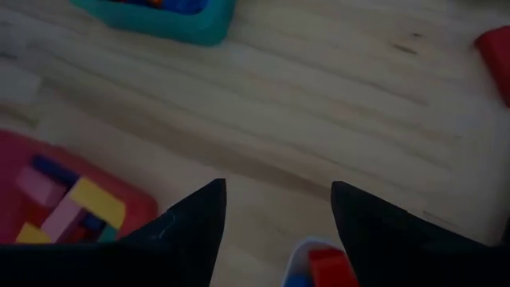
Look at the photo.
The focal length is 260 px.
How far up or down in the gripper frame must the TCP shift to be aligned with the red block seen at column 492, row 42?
The gripper should go 6.1 cm up.
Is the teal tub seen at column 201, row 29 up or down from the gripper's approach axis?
It's up in the gripper's frame.
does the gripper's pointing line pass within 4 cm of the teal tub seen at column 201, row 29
nope
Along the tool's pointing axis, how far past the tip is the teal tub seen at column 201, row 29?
Approx. 18.7 cm.
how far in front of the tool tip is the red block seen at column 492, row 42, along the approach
Approximately 17.0 cm.
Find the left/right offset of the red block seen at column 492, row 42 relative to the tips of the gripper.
Probably 21.4 cm to the right.
